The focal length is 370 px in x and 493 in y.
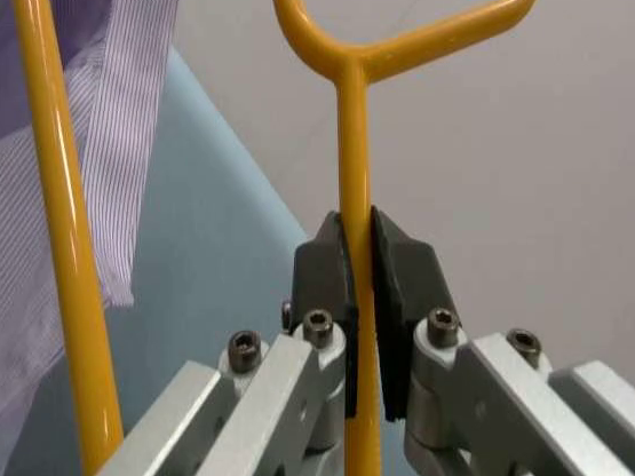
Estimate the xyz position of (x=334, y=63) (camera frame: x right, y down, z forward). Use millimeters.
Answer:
(6, -48, 137)

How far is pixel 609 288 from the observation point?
64.2 centimetres

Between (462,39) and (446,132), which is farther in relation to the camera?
(446,132)

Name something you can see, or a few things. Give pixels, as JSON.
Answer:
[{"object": "shirt", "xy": [28, 192]}]

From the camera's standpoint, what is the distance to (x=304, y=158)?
0.738 m

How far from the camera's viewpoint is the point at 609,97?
66.7 cm

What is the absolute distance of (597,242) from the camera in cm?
65.1

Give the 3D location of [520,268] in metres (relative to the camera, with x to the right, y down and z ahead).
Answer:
(0.370, 0.041, 0.669)

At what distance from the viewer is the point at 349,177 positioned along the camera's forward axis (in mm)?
131

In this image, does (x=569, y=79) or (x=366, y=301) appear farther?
(x=569, y=79)

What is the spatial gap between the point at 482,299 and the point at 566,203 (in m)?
0.201

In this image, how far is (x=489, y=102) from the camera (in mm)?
703

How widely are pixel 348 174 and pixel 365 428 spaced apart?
0.066 metres

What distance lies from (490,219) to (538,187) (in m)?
0.097

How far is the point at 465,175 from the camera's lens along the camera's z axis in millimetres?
701

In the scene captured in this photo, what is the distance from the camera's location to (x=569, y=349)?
643 mm

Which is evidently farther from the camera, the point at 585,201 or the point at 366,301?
the point at 585,201

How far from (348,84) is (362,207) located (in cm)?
3.5
